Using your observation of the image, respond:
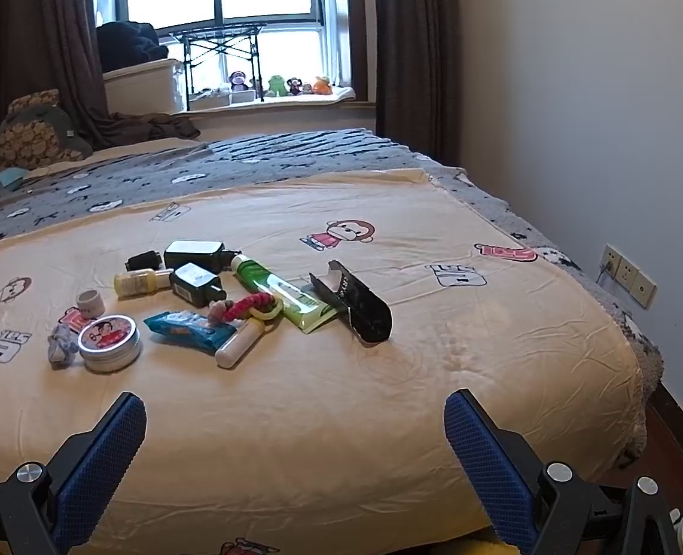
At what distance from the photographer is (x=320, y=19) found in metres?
2.115

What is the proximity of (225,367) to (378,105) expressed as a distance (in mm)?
1775

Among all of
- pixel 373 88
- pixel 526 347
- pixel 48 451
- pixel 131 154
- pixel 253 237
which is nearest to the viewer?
pixel 48 451

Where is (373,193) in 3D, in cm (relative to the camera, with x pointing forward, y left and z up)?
(73.6, -6.7, 17.0)

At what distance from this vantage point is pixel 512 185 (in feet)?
5.258

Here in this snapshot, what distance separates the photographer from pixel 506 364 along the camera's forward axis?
0.329m

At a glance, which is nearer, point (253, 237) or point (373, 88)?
point (253, 237)

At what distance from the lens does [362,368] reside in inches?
12.88

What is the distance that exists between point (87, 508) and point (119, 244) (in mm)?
612

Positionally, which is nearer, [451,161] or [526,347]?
[526,347]

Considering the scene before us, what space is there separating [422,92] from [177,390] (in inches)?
71.53

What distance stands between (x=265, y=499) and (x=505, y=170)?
1.779 metres

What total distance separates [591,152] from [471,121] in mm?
850

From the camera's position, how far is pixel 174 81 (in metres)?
1.591

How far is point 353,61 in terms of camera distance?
1.716 meters

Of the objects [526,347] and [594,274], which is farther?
[594,274]

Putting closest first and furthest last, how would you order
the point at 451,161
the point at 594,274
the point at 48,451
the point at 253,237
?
the point at 48,451 < the point at 253,237 < the point at 594,274 < the point at 451,161

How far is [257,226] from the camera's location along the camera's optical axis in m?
0.604

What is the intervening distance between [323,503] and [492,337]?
230 mm

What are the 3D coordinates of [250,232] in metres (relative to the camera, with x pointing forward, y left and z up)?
(0.582, 0.146, 0.073)

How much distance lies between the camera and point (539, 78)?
1.237m

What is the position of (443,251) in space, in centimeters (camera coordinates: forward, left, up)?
(52.6, -15.0, 3.8)

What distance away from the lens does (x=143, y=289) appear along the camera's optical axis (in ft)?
1.378
